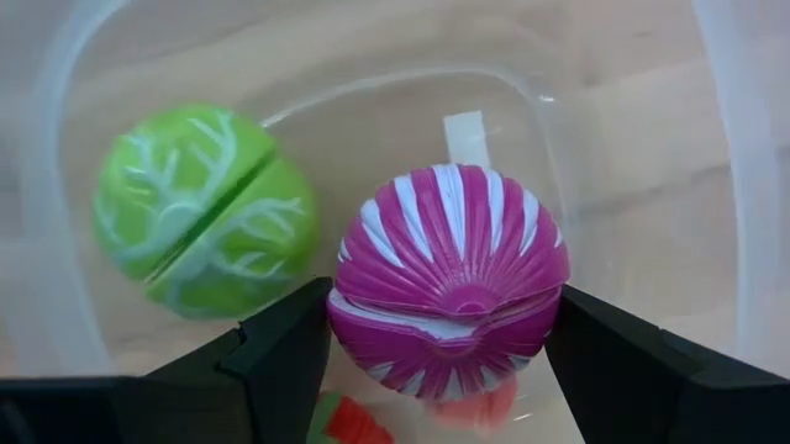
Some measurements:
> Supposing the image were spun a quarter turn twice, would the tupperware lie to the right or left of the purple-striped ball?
left
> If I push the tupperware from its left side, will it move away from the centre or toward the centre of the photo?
away from the centre
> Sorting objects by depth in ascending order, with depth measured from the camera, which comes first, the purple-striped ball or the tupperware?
the purple-striped ball
